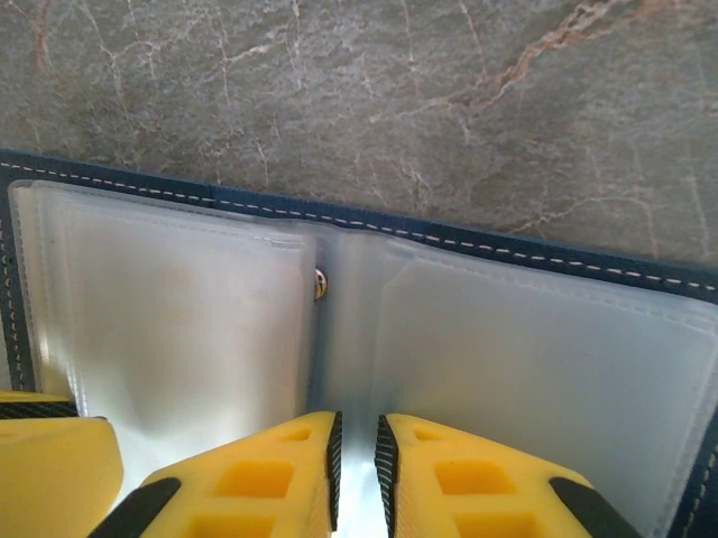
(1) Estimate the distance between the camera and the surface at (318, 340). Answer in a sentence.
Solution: The picture puts the surface at (318, 340) at a depth of 0.087 m.
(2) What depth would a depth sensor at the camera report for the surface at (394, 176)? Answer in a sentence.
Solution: Seen from the camera, the surface at (394, 176) lies at a depth of 0.083 m.
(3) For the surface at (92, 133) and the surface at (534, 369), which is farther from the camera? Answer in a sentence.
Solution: As for the surface at (92, 133) and the surface at (534, 369), the farther away is the surface at (92, 133).
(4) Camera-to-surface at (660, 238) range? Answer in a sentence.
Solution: The estimated depth of the surface at (660, 238) from the camera is 0.073 m.
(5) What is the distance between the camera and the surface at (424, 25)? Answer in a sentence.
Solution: In camera coordinates, the surface at (424, 25) has a depth of 0.075 m.
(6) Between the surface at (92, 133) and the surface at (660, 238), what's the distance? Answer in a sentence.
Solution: In the real scene, the surface at (92, 133) and the surface at (660, 238) are separated by 0.116 m, point to point.
